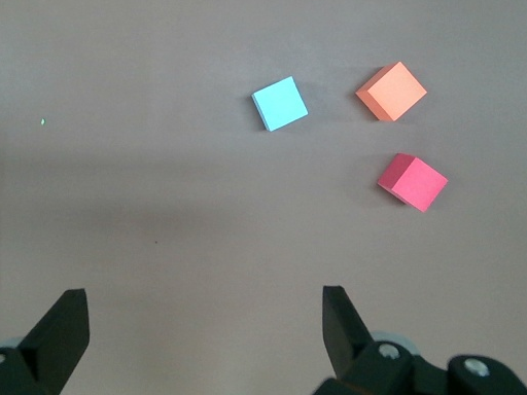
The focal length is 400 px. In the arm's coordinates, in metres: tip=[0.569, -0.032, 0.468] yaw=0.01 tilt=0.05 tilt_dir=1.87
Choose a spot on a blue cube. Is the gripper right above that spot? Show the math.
Blue cube: at (278, 102)
Spot straight below the gripper: (226, 166)
Error right in the image ≈ 0.076 m
Error up in the image ≈ 0.098 m
Image right, in the arm's axes = (cos(yaw), sin(yaw)) = (cos(0.01), sin(0.01)) = (1.000, 0.010)
Image up, in the arm's axes = (-sin(yaw), cos(yaw)) = (-0.010, 1.000)
Move = error right × image right + error up × image up = 0.076 × (1.000, 0.010) + 0.098 × (-0.010, 1.000) = (0.075, 0.099) m
Target = tip + move = (0.569, -0.032) + (0.075, 0.099) = (0.644, 0.067) m
Length of the move = √(0.075² + 0.099²) = 0.124 m
Lined up (within 0.02 m)? 0.124 ≥ 0.02, so no
